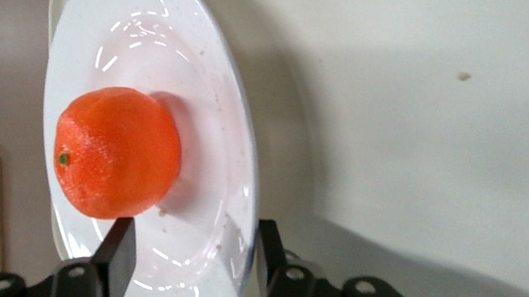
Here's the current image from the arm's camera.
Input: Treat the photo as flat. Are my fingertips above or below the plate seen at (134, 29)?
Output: below
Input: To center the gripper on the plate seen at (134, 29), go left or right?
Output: left
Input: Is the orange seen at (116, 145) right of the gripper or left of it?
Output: left
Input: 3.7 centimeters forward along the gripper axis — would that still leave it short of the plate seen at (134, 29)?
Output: yes
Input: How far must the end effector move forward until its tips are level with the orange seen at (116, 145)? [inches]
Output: approximately 0.7 inches
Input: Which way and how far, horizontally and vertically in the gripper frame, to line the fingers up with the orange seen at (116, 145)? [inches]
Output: left 1.5 inches / up 1.4 inches
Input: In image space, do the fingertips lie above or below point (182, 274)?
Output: above
